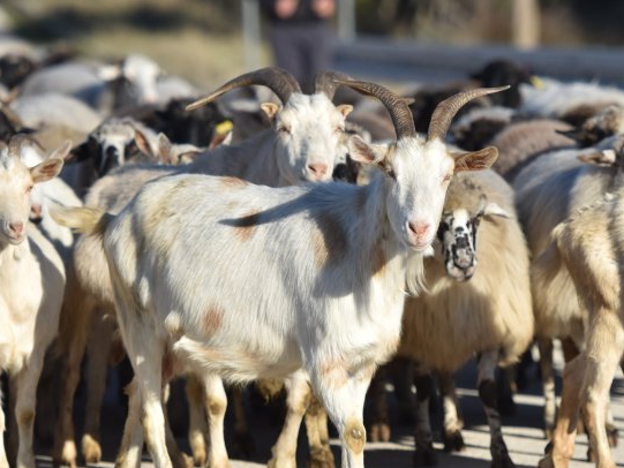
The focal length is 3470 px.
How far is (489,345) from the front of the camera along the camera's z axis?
1846 cm

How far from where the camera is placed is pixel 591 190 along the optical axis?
1984cm

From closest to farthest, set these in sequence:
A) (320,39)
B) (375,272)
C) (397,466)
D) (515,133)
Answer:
(375,272), (397,466), (515,133), (320,39)

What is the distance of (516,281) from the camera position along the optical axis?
1865 centimetres

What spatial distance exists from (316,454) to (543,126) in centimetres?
716

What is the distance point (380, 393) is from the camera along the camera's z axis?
65.0 feet

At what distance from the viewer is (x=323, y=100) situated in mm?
18726

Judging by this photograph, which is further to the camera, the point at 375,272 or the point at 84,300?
the point at 84,300

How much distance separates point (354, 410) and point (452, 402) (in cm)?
384

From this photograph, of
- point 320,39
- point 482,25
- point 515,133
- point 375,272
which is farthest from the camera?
point 482,25

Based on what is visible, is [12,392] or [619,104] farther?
[619,104]

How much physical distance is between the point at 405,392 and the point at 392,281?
533 cm

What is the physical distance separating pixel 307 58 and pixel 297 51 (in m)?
0.14

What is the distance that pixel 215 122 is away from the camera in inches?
1008

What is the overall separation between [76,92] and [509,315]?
17095 millimetres

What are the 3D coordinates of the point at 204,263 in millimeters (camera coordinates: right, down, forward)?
(-498, 136, 16073)

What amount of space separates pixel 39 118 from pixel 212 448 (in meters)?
11.3

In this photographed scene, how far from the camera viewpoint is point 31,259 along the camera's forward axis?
17484 millimetres

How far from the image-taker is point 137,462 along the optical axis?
54.9 ft

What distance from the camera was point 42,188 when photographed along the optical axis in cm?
1994

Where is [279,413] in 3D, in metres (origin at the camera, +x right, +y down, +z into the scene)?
(-0.19, 1.08, 20.82)

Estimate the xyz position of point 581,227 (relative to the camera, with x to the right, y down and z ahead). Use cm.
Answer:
(131, -3, 1683)

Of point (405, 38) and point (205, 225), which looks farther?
point (405, 38)
